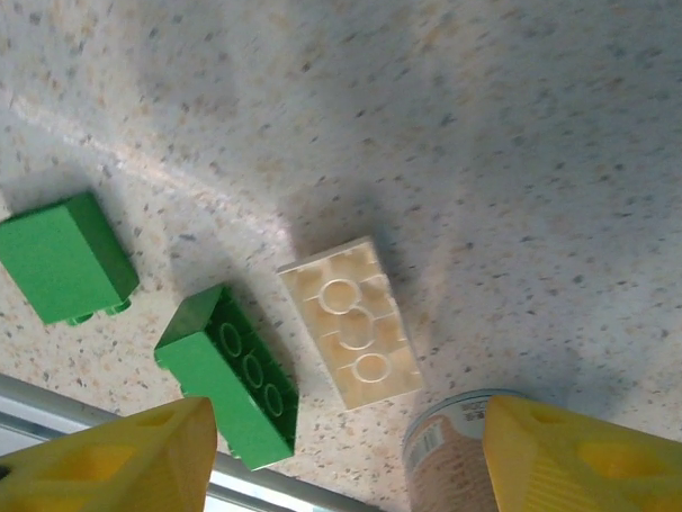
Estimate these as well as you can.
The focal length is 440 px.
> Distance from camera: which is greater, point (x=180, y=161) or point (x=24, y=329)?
point (x=24, y=329)
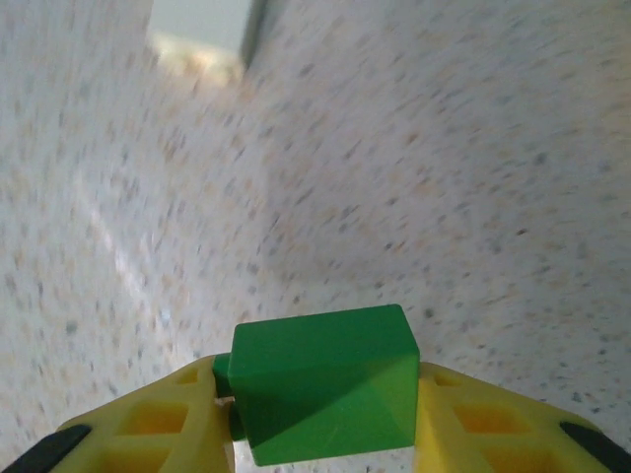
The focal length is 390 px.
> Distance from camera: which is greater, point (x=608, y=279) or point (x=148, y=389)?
point (x=608, y=279)
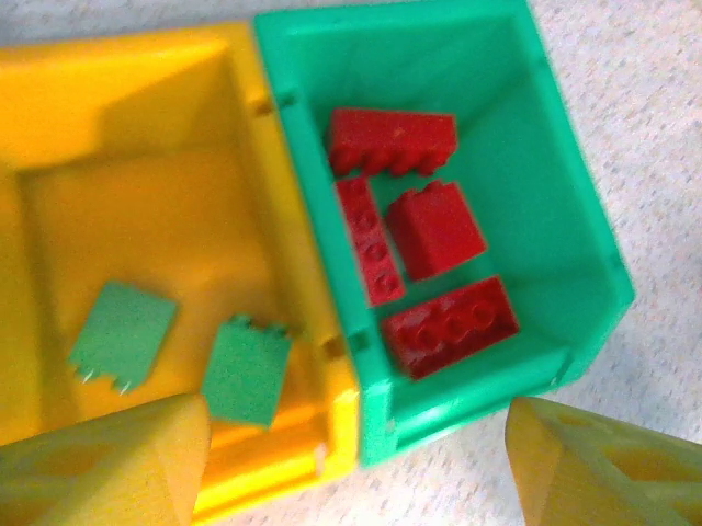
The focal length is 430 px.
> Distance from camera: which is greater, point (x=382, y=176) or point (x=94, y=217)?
point (x=382, y=176)
